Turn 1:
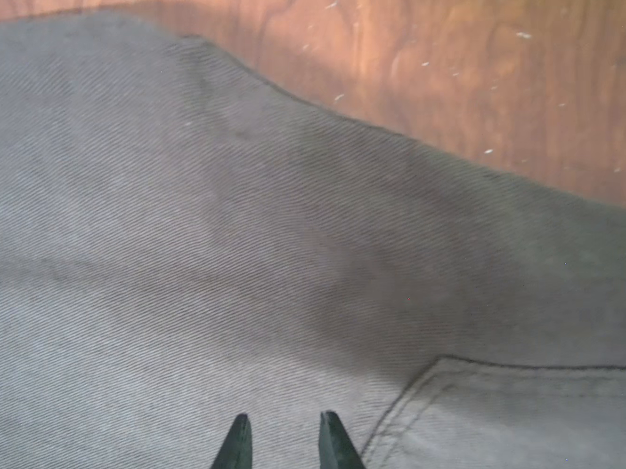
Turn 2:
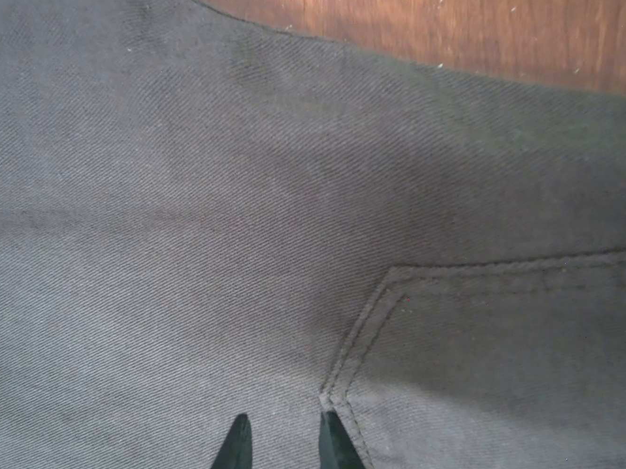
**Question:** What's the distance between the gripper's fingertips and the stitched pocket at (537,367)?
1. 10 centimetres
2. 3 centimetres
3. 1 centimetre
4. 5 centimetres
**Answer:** 1. 10 centimetres

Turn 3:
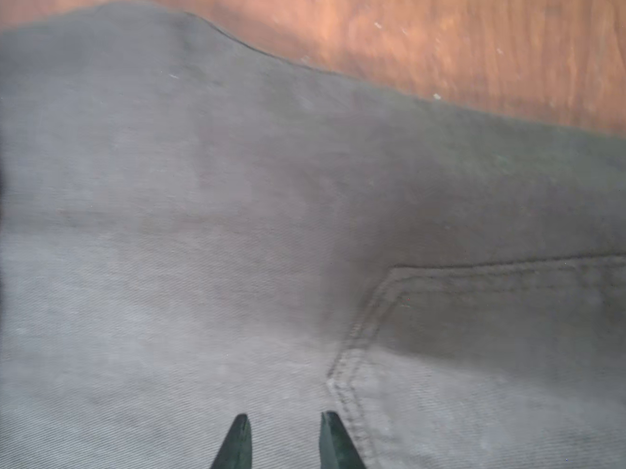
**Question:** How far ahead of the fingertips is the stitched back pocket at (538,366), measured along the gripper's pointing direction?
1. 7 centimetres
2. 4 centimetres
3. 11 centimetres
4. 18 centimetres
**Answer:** 2. 4 centimetres

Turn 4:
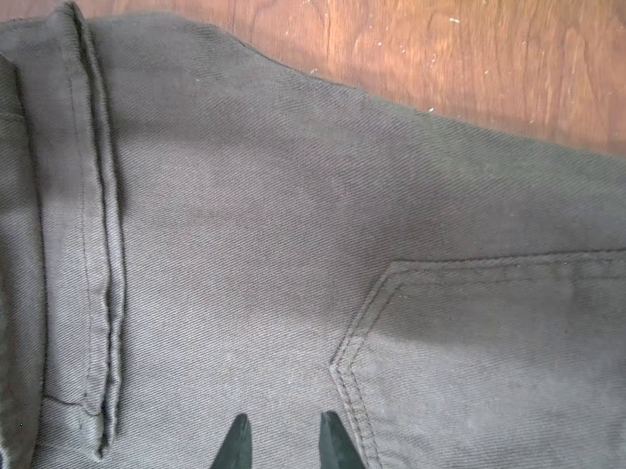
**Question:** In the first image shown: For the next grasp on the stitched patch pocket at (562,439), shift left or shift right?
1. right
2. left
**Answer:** 1. right

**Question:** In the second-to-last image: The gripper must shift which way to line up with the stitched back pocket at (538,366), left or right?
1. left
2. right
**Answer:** 2. right

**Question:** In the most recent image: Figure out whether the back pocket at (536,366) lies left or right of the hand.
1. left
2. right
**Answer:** 2. right

